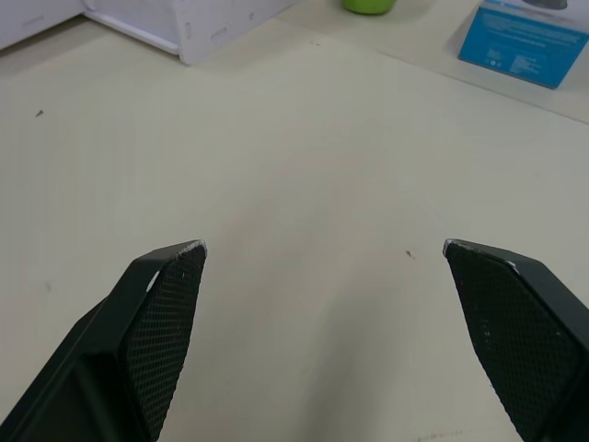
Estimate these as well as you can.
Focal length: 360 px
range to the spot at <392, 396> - 14 cm
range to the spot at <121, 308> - 6 cm
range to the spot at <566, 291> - 7 cm
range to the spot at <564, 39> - 27 cm
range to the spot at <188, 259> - 9 cm
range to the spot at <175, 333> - 8 cm
